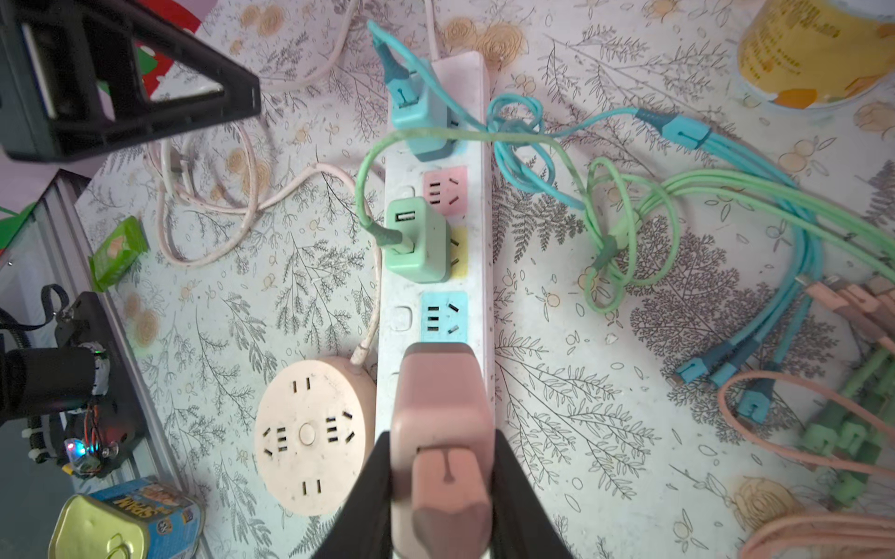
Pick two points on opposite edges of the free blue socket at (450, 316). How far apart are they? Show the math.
Physical size ≈ 3.2 cm
Endpoints: (422, 316), (468, 317)
Size in the image = √((468 − 422)² + (317 − 316)²) = 46 px
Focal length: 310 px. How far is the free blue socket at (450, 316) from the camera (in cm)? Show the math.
Distance from the camera = focal length × physical size / size in the image = 310 × 3.2 / 46 = 21.6 cm
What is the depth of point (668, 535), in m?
0.178
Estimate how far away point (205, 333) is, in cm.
32.0
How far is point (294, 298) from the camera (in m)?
0.290
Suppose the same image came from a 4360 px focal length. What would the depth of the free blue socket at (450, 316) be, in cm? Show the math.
Distance from the camera = focal length × physical size / size in the image = 4360 × 3.2 / 46 = 303.3 cm
